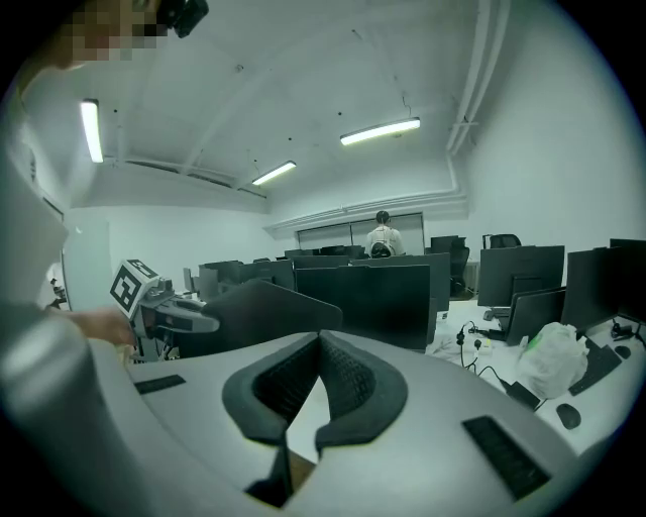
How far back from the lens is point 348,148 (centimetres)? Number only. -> 277.7
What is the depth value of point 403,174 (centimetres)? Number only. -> 265.9
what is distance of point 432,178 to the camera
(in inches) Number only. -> 94.4
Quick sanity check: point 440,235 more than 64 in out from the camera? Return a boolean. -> true
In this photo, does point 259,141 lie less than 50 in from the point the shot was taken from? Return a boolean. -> false
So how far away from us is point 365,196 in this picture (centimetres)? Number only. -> 309.8
